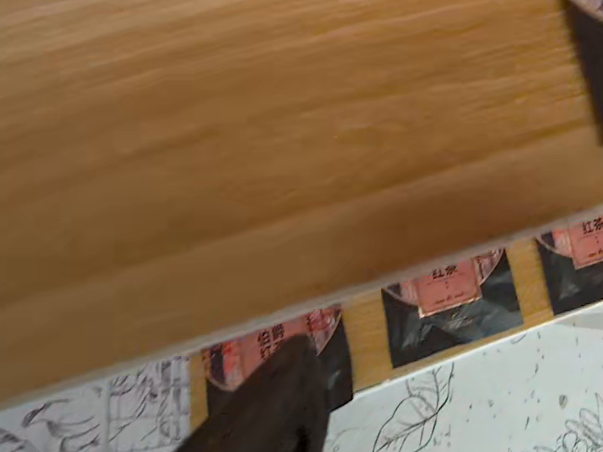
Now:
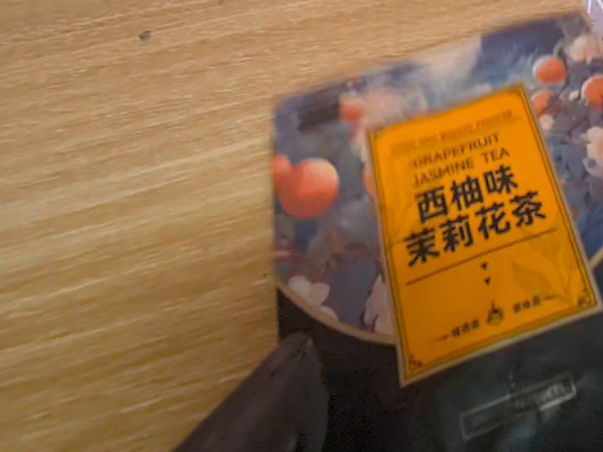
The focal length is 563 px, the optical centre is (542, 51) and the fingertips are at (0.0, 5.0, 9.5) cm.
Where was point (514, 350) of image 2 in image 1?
out of view
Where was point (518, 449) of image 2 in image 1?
out of view
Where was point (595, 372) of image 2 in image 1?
out of view
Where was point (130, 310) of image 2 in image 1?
[443, 2]
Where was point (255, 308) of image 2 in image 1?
[529, 3]
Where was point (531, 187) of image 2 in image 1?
out of view
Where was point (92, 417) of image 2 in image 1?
[442, 59]
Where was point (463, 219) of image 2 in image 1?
out of view
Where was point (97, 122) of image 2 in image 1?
out of view
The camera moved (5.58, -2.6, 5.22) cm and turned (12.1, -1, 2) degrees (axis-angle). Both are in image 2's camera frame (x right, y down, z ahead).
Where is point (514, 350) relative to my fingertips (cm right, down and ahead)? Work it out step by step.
Match in image 1: out of view, so can't triangulate
Depth ≈ 10.2 cm
Right of the camera ≈ -0.5 cm
Down from the camera ≈ 5.1 cm
From the fingertips = (right, down, depth) − fingertips = (-0.5, 5.1, 10.2) − (0.0, 5.0, 9.5) = (-0.5, 0.1, 0.7) cm
If I closed now, would that point be between the fingertips? maybe
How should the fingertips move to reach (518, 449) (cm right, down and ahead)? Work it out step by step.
Match in image 1: out of view, so can't triangulate
Depth ≈ 9.3 cm
Right of the camera ≈ -0.4 cm
Down from the camera ≈ 6.1 cm
From the fingertips = (right, down, depth) − fingertips = (-0.4, 6.1, 9.3) − (0.0, 5.0, 9.5) = (-0.4, 1.1, -0.2) cm
If I closed now, would that point be between the fingertips? yes
